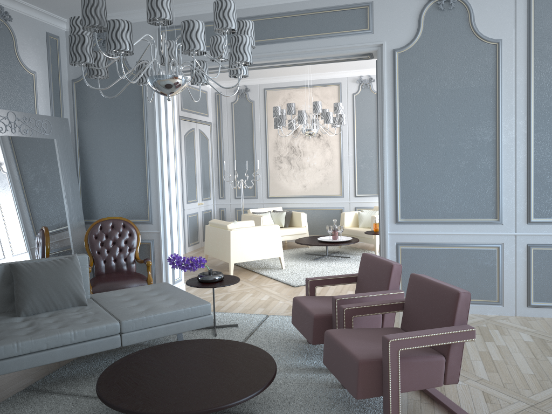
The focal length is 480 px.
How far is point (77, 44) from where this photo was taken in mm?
2364

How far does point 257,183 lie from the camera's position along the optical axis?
26.7 feet

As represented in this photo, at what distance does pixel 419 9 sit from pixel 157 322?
3.10 metres

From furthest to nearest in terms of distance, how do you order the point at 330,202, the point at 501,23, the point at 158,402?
the point at 330,202 > the point at 501,23 > the point at 158,402

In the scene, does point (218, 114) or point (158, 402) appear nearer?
point (158, 402)

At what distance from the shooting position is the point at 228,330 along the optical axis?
3649mm

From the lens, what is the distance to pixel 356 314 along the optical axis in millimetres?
2620

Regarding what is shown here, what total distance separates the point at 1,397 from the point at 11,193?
1.81 meters

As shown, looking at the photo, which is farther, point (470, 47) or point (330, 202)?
point (330, 202)

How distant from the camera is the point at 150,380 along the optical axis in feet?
7.52

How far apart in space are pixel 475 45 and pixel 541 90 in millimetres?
605

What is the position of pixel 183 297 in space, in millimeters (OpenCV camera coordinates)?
(-639, 682, 3286)

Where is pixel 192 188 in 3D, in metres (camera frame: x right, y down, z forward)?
(-1.31, -0.15, 7.51)

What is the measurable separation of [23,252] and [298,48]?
2879 millimetres

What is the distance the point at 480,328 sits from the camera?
3559mm

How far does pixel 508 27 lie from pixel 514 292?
6.80ft

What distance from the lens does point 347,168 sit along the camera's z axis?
7.71m

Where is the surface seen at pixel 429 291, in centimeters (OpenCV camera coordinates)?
(79, 48, 247)

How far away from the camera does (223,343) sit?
2.75 metres

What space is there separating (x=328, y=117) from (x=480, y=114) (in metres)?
2.45

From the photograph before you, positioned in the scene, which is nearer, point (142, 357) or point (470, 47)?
point (142, 357)

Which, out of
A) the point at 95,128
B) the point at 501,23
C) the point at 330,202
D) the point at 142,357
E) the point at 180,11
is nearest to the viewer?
the point at 142,357

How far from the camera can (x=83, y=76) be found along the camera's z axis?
95.6 inches
